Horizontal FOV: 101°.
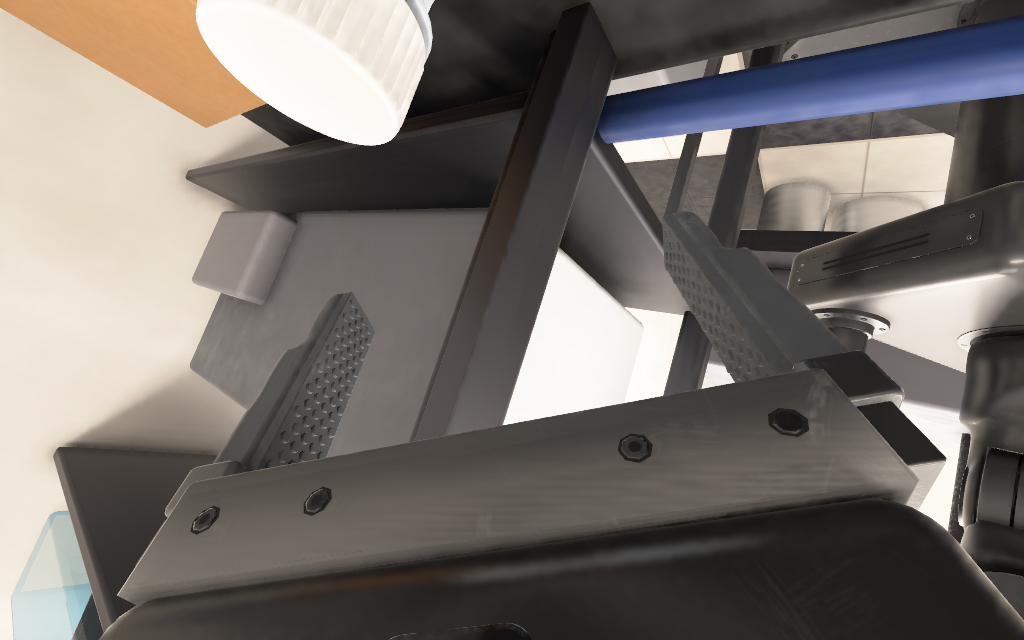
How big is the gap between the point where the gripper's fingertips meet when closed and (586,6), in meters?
0.194

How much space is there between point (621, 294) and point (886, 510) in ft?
1.874

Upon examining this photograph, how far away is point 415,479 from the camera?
0.067 meters

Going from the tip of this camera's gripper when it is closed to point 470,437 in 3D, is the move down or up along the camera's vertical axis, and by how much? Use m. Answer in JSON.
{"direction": "down", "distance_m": 0.034}

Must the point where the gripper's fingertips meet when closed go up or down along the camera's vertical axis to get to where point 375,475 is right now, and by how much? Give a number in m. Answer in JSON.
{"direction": "down", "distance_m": 0.040}

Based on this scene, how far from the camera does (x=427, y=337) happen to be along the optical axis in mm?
406

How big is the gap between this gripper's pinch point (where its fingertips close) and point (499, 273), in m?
0.067

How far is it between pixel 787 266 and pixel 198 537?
111.3 centimetres

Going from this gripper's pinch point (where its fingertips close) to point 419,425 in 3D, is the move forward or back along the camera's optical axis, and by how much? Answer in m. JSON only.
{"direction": "forward", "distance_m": 0.077}

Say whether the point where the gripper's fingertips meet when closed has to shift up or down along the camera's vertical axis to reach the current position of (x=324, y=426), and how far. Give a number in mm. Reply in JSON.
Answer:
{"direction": "down", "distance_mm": 45}

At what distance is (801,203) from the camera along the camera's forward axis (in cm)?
155.4

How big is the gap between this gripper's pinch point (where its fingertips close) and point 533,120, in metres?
0.131

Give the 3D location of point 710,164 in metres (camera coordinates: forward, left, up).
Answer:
(1.637, -0.763, 0.598)

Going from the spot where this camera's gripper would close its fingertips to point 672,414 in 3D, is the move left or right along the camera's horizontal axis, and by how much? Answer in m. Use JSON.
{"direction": "right", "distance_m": 0.026}

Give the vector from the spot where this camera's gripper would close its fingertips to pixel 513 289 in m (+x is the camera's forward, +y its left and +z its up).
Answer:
(0.076, -0.003, 0.002)

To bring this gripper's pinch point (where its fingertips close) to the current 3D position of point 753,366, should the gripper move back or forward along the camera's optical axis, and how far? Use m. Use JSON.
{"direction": "back", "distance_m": 0.063}

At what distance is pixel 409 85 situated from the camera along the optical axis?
7.7cm

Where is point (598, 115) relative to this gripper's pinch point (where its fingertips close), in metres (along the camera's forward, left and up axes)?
(0.117, -0.057, 0.115)

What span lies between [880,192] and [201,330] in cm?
205.9

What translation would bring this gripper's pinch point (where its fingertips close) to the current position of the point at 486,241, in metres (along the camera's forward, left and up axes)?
(0.078, 0.012, 0.028)
